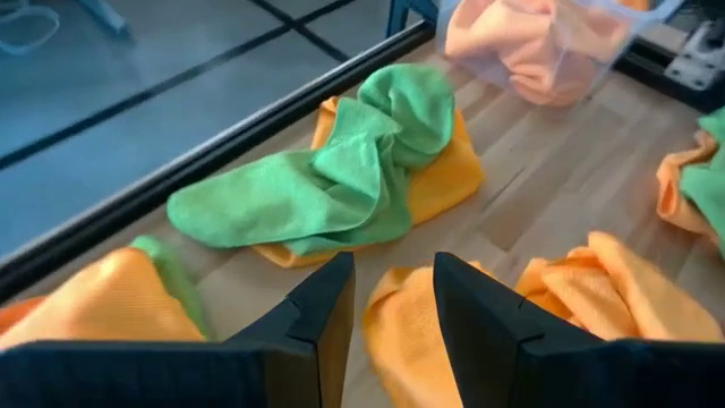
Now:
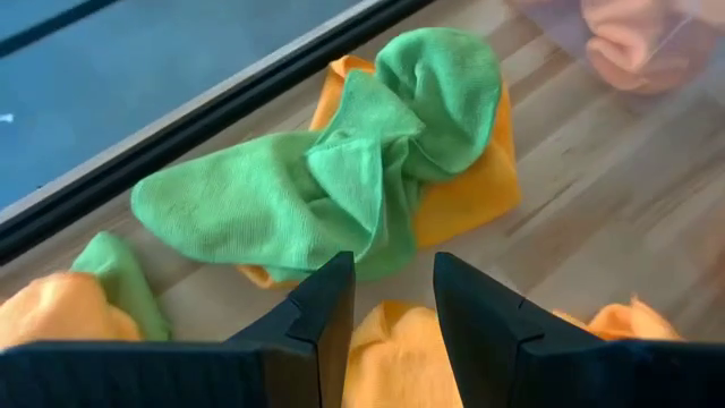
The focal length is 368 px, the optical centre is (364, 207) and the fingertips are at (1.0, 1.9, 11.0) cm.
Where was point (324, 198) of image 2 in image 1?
[333, 186]
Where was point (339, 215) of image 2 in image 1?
[347, 193]
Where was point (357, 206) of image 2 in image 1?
[361, 181]
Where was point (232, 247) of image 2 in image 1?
[260, 229]
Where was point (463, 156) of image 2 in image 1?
[436, 144]
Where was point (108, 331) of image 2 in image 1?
[159, 292]
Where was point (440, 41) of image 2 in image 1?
[404, 71]
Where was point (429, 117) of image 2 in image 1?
[405, 123]
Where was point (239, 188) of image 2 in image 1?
[262, 186]
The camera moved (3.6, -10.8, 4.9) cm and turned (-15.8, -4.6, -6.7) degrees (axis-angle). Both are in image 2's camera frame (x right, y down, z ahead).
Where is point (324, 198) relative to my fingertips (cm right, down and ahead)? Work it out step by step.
Same point in image 1: (333, 186)
Lens distortion: small
With the camera's turn undone = (333, 186) rotated by (15.8, 4.6, 6.7) degrees = (371, 78)
Disparity in y = 78 - 198 = -120 px
Pixels from centre = 78 - 207 = -129 px
Depth = (focal length * move down - pixels from centre * move ahead) / disparity = (368 * (-10.8) - (-129) * 4.9) / (-120) = (-3974.4 - (-632.1)) / (-120) = -3342.3 / (-120) = 27.9 cm
Right of the camera = (x - centre x) * depth / focal length = (324 - 364) * 27.9 / 368 = -3.0 cm
Down from the camera = (y - centre y) * depth / focal length = (198 - 207) * 27.9 / 368 = -0.7 cm
From the fingertips = (right, down, depth) - fingertips = (-3.0, -0.7, 27.9) - (1.0, 1.9, 11.0) = (-4.0, -2.6, 16.9) cm
Between the fingers? no
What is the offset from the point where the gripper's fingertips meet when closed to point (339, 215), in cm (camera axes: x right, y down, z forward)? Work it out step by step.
Same point in image 1: (347, 193)
Lens distortion: small
With the camera's turn undone = (347, 193) rotated by (15.8, 4.6, 6.7) degrees = (385, 88)
Disparity in y = 88 - 215 = -127 px
Pixels from centre = 88 - 207 = -119 px
Depth = (focal length * move down - pixels from centre * move ahead) / disparity = (368 * (-10.8) - (-119) * 4.9) / (-127) = (-3974.4 - (-583.1)) / (-127) = -3391.3 / (-127) = 26.7 cm
Right of the camera = (x - centre x) * depth / focal length = (339 - 364) * 26.7 / 368 = -1.8 cm
Down from the camera = (y - centre y) * depth / focal length = (215 - 207) * 26.7 / 368 = 0.6 cm
From the fingertips = (right, down, depth) - fingertips = (-1.8, 0.6, 26.7) - (1.0, 1.9, 11.0) = (-2.8, -1.3, 15.7) cm
Between the fingers? no
